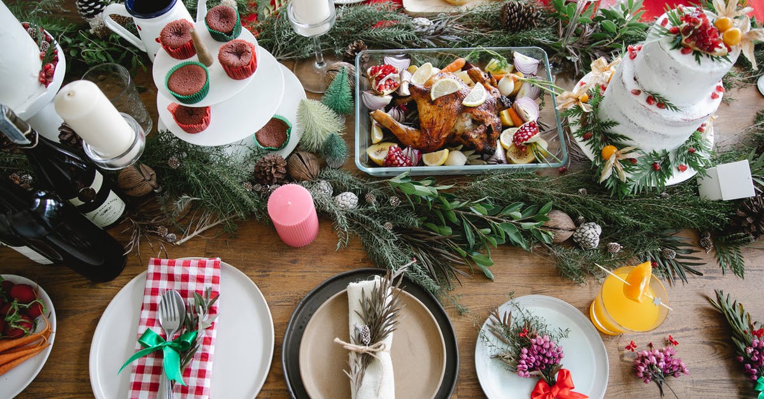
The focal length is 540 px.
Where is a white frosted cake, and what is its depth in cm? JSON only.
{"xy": [669, 86], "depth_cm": 76.3}
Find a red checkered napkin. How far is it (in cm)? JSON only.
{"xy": [149, 319], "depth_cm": 78.8}
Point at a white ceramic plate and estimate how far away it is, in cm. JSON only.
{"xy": [230, 345], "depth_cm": 79.3}
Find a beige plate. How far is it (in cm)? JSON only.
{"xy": [405, 350], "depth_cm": 77.5}
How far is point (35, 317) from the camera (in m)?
0.793
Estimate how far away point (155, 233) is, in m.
0.871
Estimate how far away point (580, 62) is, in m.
1.017
